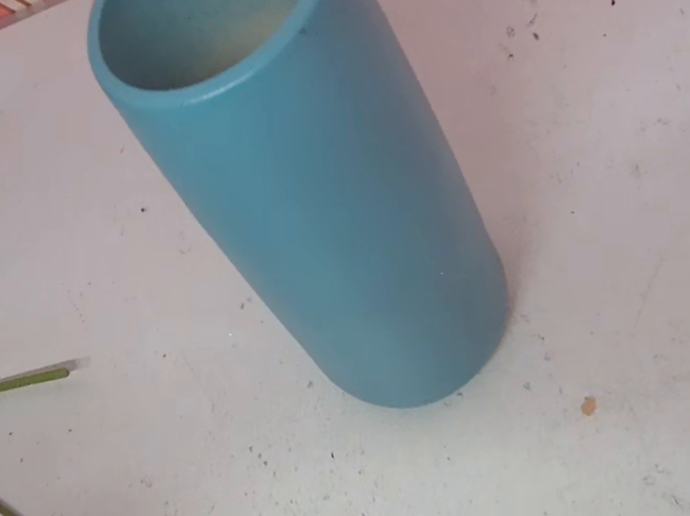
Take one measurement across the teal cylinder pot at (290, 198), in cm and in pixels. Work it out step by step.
Actual span ≈ 7.6 cm
Edge pixels: (193, 213), (422, 88)
Span in pixels = √((422 − 193)² + (213 − 88)²) = 261 px
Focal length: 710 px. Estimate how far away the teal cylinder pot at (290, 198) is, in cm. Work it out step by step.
Depth = focal length × actual span ÷ span in pixels = 710 × 7.6 ÷ 261 = 20.7 cm
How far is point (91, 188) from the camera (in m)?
0.501
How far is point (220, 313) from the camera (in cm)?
41.4
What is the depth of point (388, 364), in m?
0.297
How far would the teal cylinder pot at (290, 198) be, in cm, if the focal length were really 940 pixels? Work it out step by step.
Depth = focal length × actual span ÷ span in pixels = 940 × 7.6 ÷ 261 = 27.4 cm
